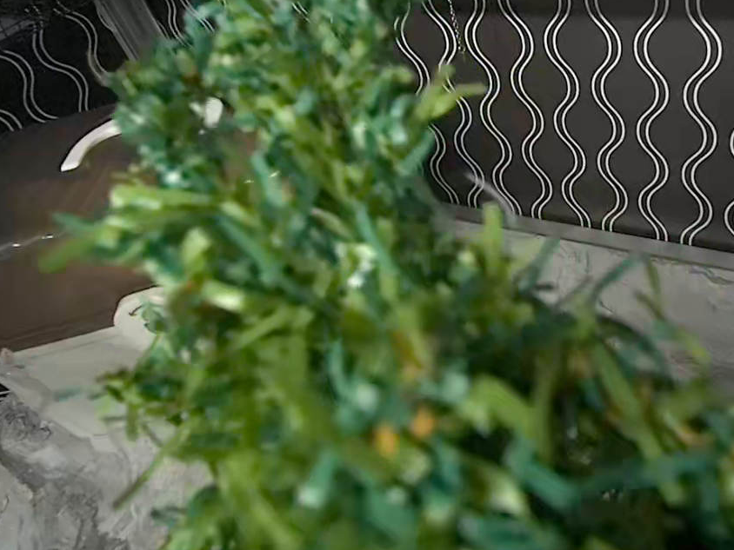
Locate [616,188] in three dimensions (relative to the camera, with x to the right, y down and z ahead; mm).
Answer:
(252, -80, 550)

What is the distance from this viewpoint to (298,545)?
0.273 ft

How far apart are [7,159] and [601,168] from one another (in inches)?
20.37

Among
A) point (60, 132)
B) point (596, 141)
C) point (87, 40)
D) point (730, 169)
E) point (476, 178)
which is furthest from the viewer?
point (87, 40)

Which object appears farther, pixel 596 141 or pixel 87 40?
pixel 87 40

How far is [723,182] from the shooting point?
472 mm

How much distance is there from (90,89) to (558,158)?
1.837 ft

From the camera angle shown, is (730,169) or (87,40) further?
(87,40)

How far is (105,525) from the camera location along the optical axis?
57.0cm

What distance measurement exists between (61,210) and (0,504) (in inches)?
10.81

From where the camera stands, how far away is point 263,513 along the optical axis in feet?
0.277

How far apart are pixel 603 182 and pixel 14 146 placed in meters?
0.527

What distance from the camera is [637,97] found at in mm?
469

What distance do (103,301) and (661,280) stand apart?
456 millimetres

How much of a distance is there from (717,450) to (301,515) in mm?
56

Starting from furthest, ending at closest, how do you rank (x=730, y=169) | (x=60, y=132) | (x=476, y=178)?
(x=476, y=178)
(x=60, y=132)
(x=730, y=169)

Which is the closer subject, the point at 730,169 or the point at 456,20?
the point at 730,169

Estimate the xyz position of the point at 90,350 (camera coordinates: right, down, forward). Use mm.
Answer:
(-202, 47, 536)

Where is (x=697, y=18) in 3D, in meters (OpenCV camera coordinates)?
(0.256, -0.186, 0.391)

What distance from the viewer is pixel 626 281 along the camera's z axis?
0.518 metres

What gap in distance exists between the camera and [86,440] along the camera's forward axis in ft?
2.090

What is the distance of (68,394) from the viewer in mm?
576

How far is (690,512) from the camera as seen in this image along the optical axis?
76 millimetres
